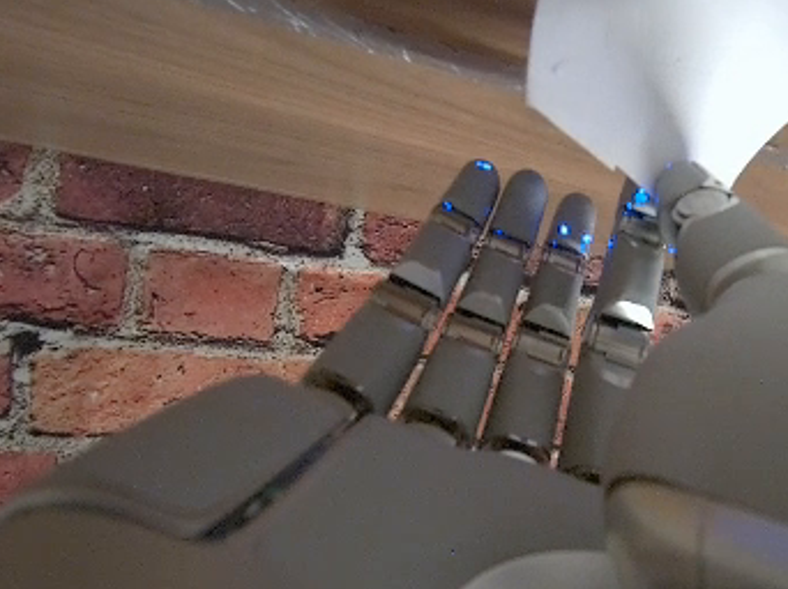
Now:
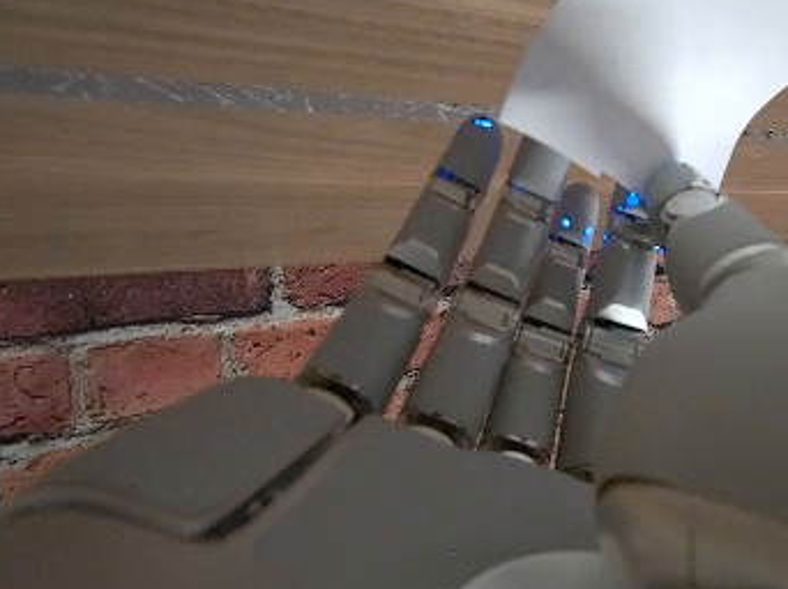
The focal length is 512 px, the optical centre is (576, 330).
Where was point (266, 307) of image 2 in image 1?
[337, 251]
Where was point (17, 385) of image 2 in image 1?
[75, 269]
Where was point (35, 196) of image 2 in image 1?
[92, 83]
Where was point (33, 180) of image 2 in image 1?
[84, 66]
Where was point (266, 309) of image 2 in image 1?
[337, 253]
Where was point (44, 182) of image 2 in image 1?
[97, 71]
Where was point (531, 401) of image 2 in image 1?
moved
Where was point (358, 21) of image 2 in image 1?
out of view
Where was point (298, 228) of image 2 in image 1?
[383, 181]
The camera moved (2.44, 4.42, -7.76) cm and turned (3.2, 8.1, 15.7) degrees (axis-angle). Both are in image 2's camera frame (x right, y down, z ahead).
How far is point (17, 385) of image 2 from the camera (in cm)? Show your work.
Match in image 1: (75, 269)
Lens distortion: small
Without the rotation = (75, 269) rotated by (-3.2, -8.1, -15.7) degrees = (-85, 462)
Disparity in x = -85 − 17 = -102 px
Pixels from centre = -85 − 576 = -661 px
Depth = (focal length × move right − pixels from centre × move ahead) ÷ disparity = (512 × 2.44 − (-661) × (-7.76)) ÷ (-102) = (1249.28 − 5129.36) ÷ (-102) = -3880.08 ÷ (-102) = 38.0 cm
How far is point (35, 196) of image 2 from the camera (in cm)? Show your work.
Match in image 1: (92, 83)
Lens distortion: small, but non-square pixels can throw off triangulation
Estimated depth ≈ 28.5 cm
